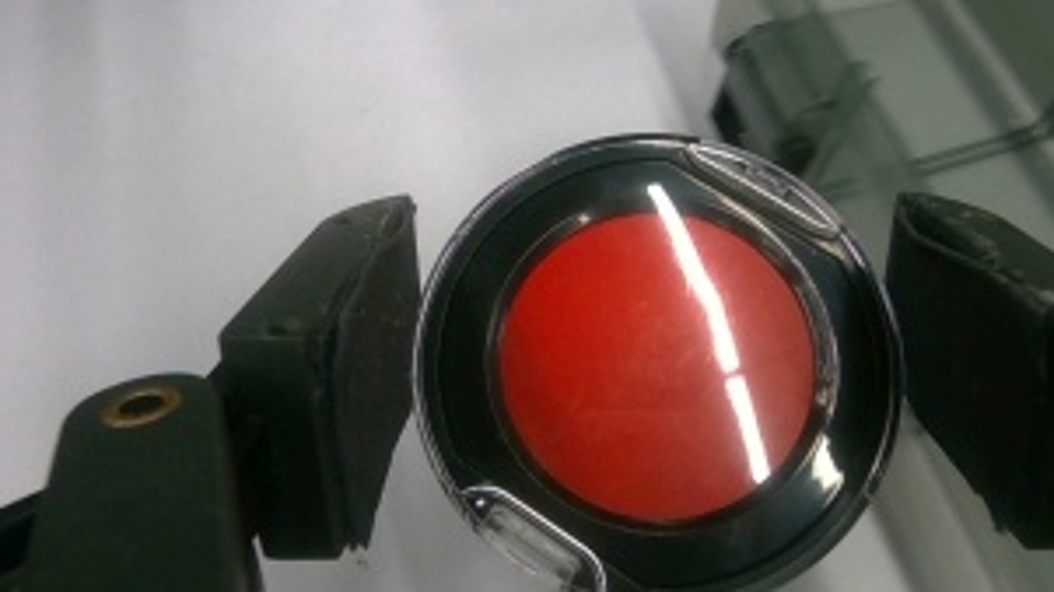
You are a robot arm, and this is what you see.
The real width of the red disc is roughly 3 cm.
